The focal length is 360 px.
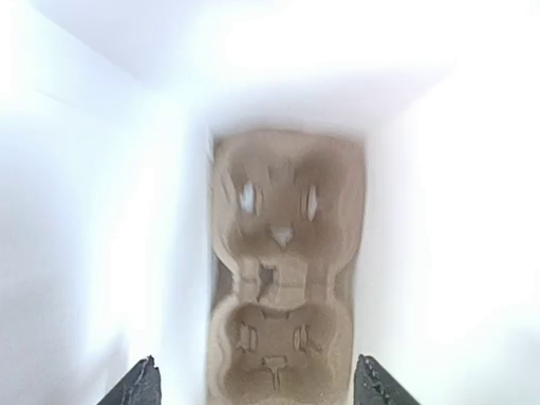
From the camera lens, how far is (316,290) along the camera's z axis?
0.801 feet

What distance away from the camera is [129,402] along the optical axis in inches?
2.78

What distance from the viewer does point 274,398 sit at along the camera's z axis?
0.790 ft

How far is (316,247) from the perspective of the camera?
25.5 centimetres

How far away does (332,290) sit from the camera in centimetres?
24.4

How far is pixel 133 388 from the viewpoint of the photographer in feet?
0.25
